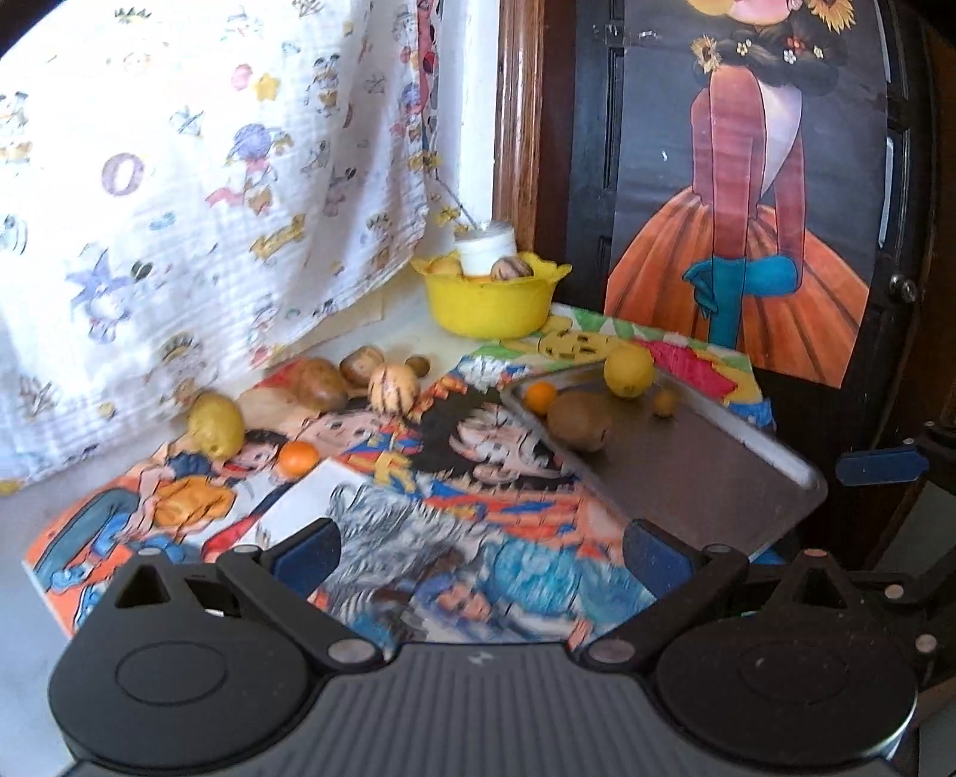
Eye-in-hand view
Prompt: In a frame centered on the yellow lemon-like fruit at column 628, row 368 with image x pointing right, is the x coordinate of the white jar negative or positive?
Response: negative

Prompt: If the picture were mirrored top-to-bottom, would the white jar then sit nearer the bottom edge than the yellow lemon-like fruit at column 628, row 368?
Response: yes

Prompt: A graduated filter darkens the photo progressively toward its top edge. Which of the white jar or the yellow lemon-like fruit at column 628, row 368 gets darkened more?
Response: the white jar

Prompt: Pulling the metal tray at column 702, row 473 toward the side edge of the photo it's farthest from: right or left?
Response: left

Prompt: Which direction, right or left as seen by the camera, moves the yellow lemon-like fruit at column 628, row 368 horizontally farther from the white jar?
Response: right

